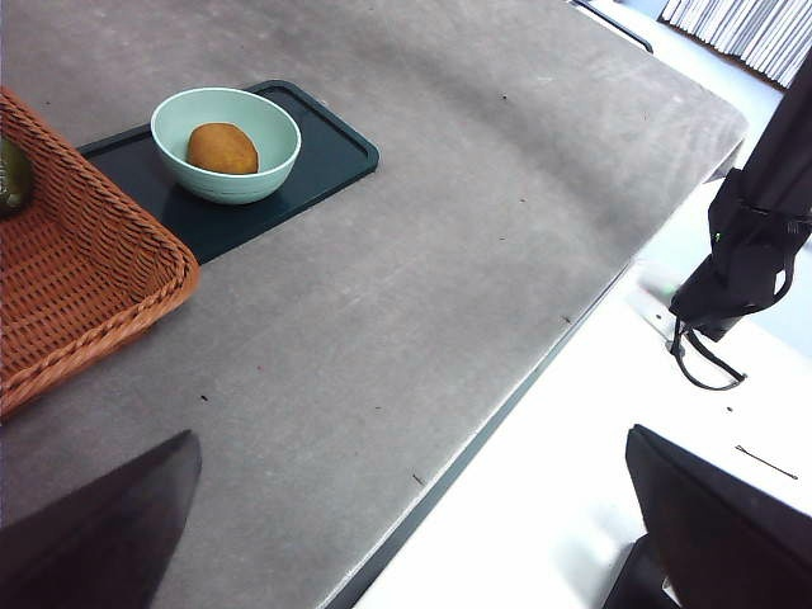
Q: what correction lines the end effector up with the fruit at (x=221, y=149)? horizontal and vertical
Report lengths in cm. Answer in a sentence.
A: The horizontal and vertical correction to target the fruit at (x=221, y=149) is 16.4 cm to the left and 2.4 cm up.
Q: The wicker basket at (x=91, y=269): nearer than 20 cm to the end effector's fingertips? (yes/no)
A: No
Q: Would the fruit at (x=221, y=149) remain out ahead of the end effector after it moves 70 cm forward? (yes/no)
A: No
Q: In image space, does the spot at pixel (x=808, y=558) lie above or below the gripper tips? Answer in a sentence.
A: In the picture, the spot at pixel (x=808, y=558) is below the gripper tips.
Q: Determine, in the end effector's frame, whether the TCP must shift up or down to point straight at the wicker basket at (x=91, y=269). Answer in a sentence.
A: In the gripper frame, the vertical direction toward the wicker basket at (x=91, y=269) is down.
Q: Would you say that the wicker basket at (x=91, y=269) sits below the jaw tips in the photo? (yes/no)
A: No.
